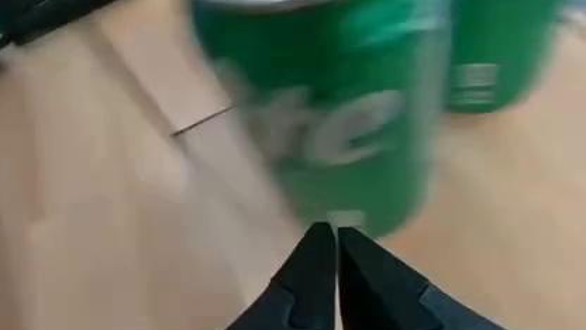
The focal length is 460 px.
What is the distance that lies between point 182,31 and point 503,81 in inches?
9.71

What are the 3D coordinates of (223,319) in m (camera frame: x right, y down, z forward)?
(-0.035, 0.078, 0.232)

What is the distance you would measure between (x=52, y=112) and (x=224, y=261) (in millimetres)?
185

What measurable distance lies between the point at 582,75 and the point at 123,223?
0.832 feet

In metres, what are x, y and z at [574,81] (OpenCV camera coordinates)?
(0.127, -0.038, 0.201)

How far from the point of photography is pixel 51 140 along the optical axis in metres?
0.318

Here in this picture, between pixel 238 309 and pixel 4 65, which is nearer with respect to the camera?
pixel 238 309

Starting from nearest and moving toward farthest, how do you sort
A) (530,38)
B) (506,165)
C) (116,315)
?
(530,38), (506,165), (116,315)

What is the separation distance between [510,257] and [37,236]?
0.263 m

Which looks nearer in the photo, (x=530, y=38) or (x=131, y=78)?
(x=530, y=38)

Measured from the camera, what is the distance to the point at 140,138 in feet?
0.993

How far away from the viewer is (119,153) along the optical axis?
0.984ft

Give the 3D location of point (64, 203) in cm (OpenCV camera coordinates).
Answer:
(-14.4, 2.4, 28.9)

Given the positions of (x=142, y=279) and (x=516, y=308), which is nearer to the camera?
(x=516, y=308)

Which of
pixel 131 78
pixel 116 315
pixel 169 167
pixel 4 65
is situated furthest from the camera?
pixel 4 65

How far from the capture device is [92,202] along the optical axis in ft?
0.935

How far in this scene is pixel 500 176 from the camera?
18.7 centimetres

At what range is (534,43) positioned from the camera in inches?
6.39

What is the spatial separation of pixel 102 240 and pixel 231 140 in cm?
10.8

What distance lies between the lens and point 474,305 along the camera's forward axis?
0.166 meters

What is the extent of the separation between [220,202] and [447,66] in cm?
14.8

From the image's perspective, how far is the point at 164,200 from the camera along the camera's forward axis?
0.901ft

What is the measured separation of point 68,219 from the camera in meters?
0.282
